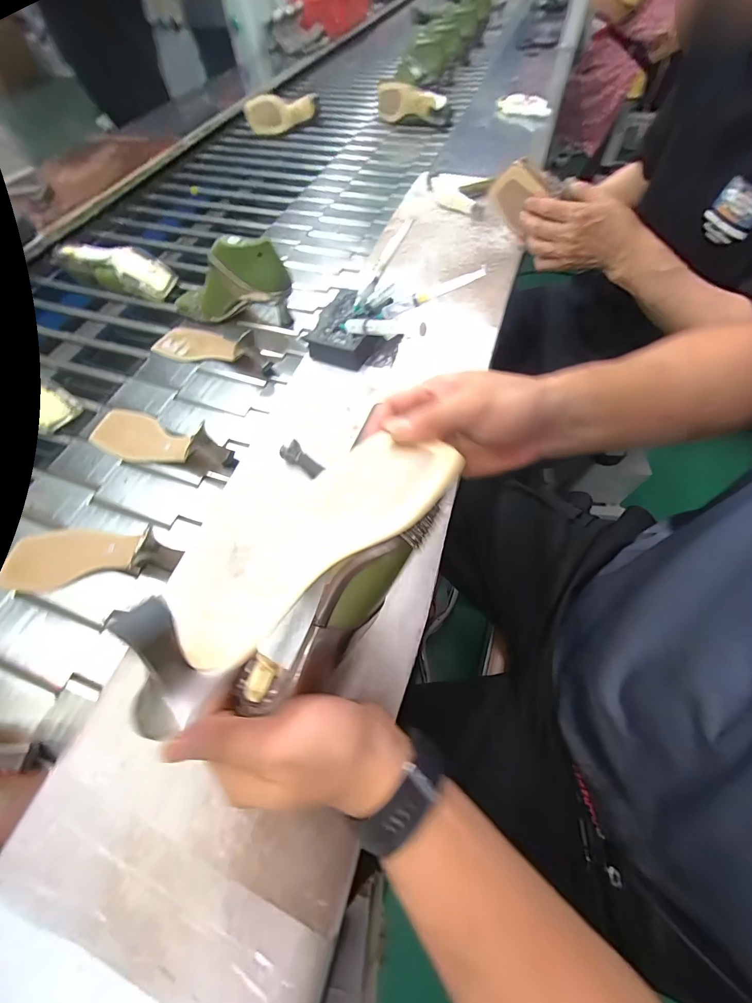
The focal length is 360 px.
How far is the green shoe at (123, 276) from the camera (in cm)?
69.4
